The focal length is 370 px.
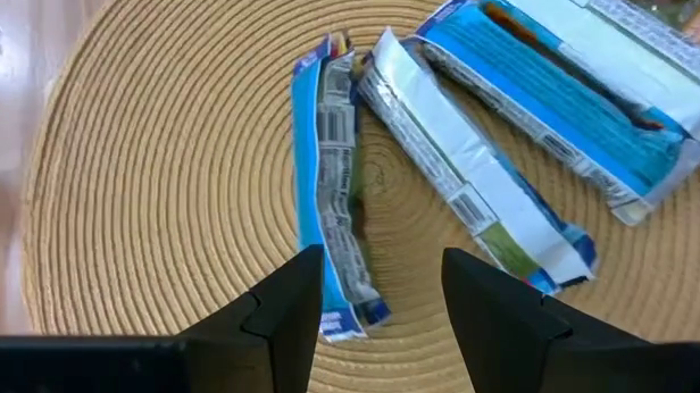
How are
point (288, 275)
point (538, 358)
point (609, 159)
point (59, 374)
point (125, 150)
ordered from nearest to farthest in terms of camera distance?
point (59, 374) → point (538, 358) → point (288, 275) → point (609, 159) → point (125, 150)

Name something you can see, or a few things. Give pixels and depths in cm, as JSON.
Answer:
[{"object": "narrow blue-and-white granola bar", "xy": [331, 210], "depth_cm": 15.8}]

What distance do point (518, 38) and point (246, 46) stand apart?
0.475ft

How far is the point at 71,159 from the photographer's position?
208mm

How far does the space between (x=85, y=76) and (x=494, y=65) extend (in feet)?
0.749

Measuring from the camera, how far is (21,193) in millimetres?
206

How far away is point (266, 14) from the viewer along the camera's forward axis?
0.709 ft

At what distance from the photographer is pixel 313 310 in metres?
0.089

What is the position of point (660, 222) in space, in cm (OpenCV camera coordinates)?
(14.6, 1.2, 16.7)

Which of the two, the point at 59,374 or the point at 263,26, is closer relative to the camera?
the point at 59,374

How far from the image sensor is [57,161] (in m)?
0.208

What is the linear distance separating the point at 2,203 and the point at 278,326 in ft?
0.759

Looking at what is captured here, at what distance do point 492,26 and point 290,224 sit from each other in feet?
0.440

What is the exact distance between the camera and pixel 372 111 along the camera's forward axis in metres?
0.193

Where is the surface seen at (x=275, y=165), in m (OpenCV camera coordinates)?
(-0.039, -0.016, 0.194)

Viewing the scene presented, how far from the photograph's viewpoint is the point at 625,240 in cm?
16.7

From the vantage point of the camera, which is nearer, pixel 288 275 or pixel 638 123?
pixel 288 275

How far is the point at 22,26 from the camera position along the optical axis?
23.3 cm
